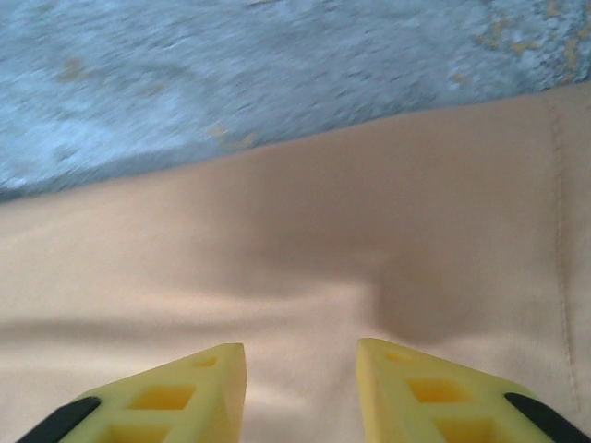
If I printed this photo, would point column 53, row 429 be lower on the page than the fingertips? yes
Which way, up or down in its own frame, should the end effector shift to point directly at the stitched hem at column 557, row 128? up
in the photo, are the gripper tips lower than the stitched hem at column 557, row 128 yes
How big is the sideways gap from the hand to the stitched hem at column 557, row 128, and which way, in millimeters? 59 millimeters right
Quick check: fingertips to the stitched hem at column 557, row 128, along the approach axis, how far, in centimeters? about 1.4 centimeters
